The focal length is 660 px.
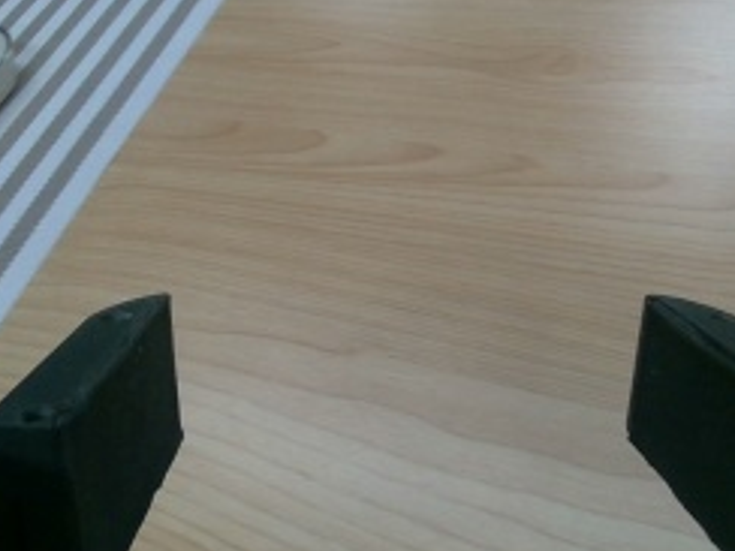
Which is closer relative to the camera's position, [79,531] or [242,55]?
[79,531]

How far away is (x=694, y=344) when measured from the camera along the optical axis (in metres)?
0.082

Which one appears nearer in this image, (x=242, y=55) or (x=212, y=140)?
(x=212, y=140)

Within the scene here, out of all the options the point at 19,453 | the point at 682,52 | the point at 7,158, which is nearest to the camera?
the point at 19,453

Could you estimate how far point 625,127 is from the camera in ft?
0.831

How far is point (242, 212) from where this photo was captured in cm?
25.9

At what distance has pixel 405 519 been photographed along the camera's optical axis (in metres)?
0.181

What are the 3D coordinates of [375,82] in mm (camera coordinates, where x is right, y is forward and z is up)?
(3, 293, 85)

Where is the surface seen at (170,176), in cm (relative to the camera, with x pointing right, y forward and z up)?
(-8.4, 27.9, 4.2)

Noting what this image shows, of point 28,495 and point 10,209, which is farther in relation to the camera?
point 10,209

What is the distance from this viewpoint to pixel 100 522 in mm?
70

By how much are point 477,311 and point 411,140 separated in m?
0.087

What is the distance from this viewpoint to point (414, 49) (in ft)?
0.991

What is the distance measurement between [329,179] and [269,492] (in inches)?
4.96

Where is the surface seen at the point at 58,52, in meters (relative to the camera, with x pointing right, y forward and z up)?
(-0.167, 0.352, 0.120)

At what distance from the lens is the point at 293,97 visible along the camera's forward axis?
11.65 inches

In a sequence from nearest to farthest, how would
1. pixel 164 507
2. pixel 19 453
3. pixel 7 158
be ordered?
pixel 19 453 → pixel 164 507 → pixel 7 158

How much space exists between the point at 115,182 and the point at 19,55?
13.6cm

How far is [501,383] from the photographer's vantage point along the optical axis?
7.87 inches

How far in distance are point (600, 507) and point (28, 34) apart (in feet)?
1.235

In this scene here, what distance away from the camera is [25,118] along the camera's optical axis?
12.60 inches

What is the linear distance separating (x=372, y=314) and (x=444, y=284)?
0.027 metres

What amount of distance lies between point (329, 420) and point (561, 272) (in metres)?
0.091
